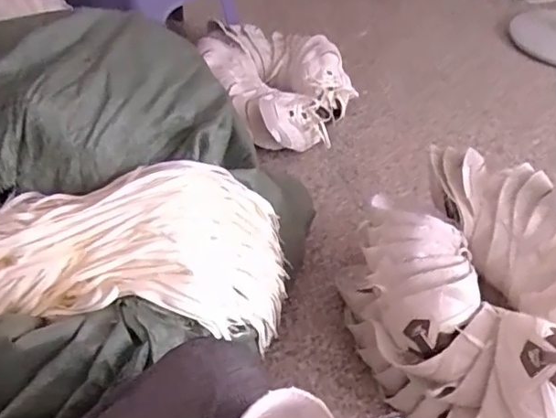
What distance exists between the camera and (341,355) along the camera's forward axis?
957 mm

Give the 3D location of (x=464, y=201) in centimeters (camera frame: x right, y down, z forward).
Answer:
(29.0, -1.1, 84.4)

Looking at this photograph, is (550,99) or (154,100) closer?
(154,100)

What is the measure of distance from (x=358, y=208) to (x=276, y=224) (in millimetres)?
341

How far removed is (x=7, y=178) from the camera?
0.677 meters

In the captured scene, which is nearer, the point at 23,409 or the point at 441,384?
the point at 23,409

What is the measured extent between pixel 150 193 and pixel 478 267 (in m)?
0.499

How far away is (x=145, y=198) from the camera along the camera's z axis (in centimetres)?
70.6

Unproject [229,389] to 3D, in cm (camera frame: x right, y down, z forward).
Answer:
(-3.9, 14.8, 44.5)

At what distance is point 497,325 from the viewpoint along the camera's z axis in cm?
70.5

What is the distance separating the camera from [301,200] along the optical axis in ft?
3.457

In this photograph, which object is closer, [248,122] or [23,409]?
[23,409]

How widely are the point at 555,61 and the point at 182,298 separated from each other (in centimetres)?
132.9

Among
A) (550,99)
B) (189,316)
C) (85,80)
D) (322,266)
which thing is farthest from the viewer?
(550,99)

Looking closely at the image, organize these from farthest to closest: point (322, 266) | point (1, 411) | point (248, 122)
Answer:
point (248, 122), point (322, 266), point (1, 411)

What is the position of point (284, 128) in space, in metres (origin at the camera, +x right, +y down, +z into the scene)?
(0.016, -0.182, 1.226)

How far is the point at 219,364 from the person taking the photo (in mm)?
459

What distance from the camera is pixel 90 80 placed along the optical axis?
29.21 inches

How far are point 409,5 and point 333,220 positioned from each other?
915mm

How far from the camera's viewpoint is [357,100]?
138.8 centimetres

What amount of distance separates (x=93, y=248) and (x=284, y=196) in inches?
16.98

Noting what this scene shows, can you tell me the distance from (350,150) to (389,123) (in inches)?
6.04

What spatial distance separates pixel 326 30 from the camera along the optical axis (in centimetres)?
168.5
